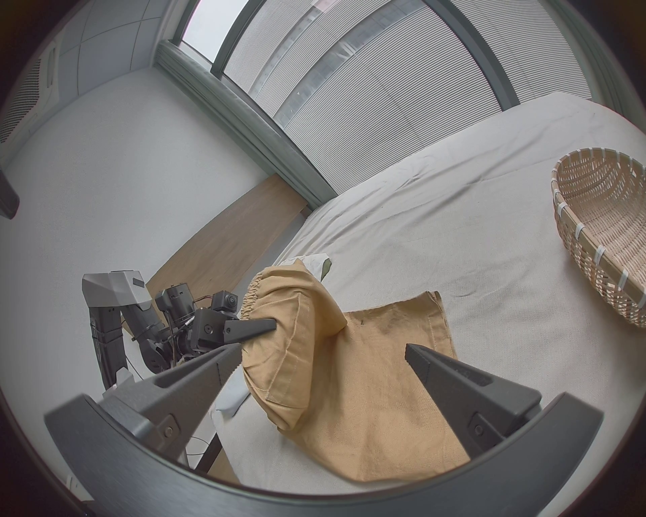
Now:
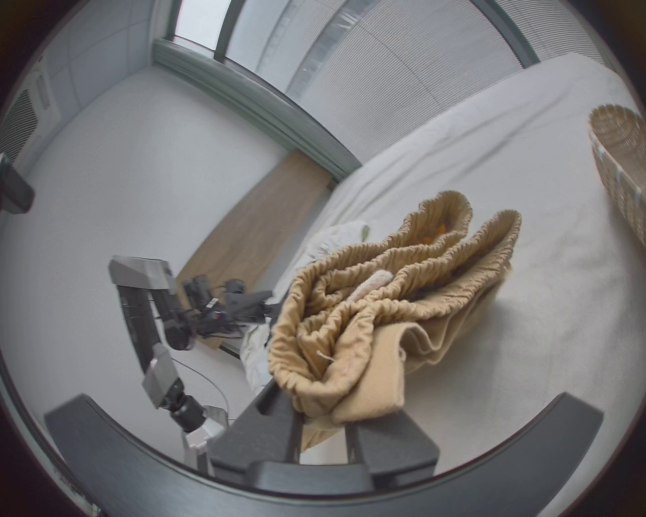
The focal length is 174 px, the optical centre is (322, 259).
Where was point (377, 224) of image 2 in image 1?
[338, 259]
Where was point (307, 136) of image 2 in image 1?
[287, 162]
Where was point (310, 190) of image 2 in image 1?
[284, 214]
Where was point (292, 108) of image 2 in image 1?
[277, 133]
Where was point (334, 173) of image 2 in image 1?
[309, 200]
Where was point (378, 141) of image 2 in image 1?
[354, 174]
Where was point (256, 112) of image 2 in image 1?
[242, 132]
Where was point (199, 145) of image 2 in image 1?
[182, 156]
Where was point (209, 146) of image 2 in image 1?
[191, 160]
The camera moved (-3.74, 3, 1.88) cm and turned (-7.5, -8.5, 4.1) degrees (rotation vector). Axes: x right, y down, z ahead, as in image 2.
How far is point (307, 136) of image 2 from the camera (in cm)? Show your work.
In image 1: (287, 162)
Lens distortion: too large to triangulate
Depth by eye ~ 111.9 cm
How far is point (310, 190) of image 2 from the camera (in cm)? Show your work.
In image 1: (284, 214)
Lens distortion: small
Corrected for the turn = (284, 214) rotated by (7.5, 8.5, -4.1) degrees = (305, 192)
Disparity in x = 305 - 310 = -5 px, too small to triangulate
Depth by eye ~ 125.7 cm
